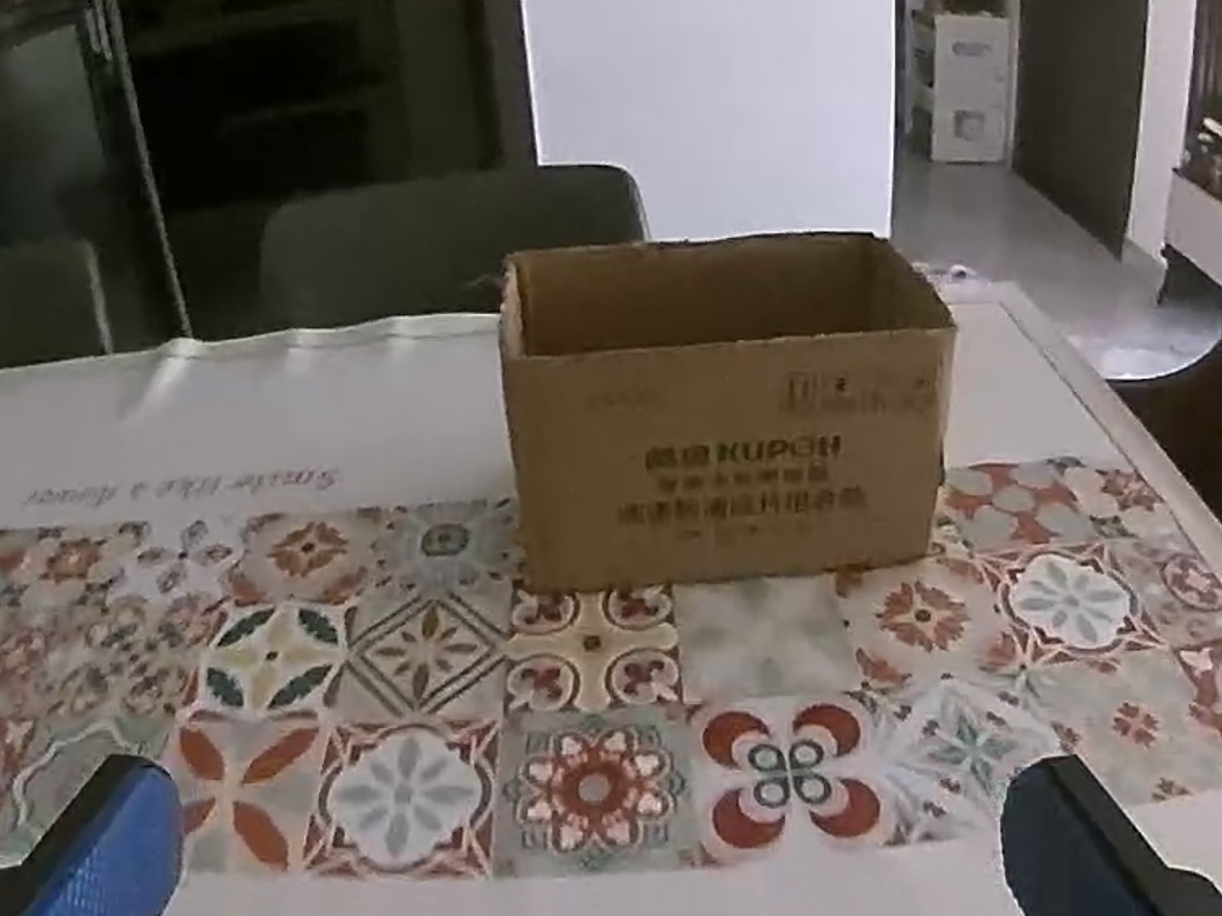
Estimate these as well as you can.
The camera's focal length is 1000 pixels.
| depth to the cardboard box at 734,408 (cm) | 49 |
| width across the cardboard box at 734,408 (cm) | 22 |
